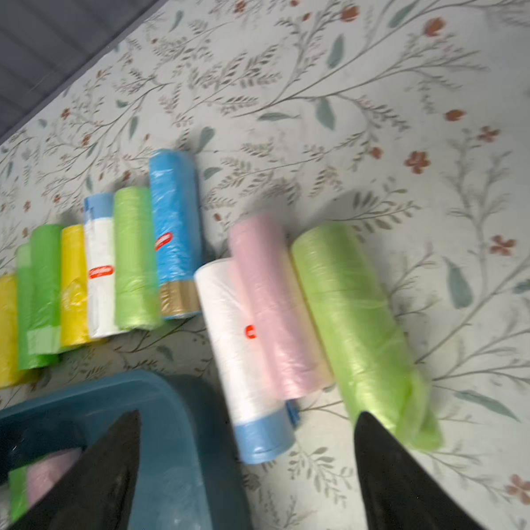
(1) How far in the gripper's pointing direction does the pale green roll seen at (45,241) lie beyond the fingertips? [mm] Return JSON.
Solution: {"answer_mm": 270}
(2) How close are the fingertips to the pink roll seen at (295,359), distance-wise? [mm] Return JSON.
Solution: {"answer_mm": 110}
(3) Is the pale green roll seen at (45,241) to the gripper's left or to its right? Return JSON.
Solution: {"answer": "left"}
